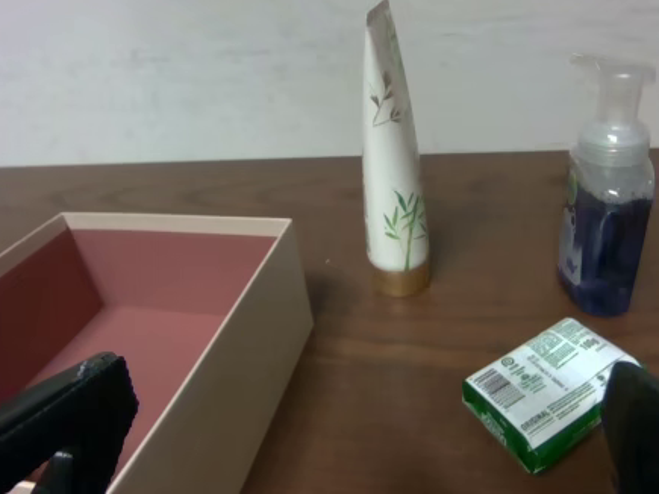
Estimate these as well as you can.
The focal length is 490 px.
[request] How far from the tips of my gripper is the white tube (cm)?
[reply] 25.0
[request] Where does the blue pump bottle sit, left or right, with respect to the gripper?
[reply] right
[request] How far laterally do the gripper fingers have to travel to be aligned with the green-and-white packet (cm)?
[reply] 9.8 to the right
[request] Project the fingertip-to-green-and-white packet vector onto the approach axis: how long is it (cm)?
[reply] 12.7
